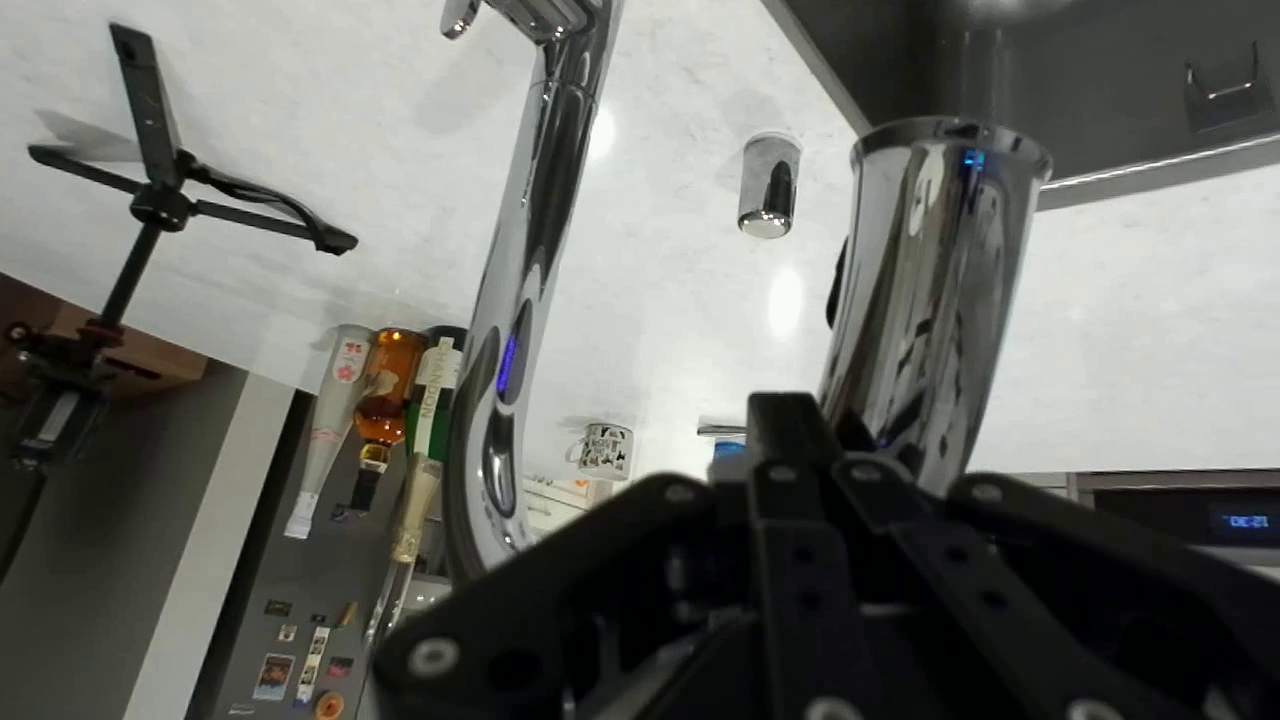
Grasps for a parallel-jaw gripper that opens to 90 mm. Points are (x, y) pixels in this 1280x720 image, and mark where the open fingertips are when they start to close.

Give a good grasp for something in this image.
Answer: [[728, 189], [809, 193]]

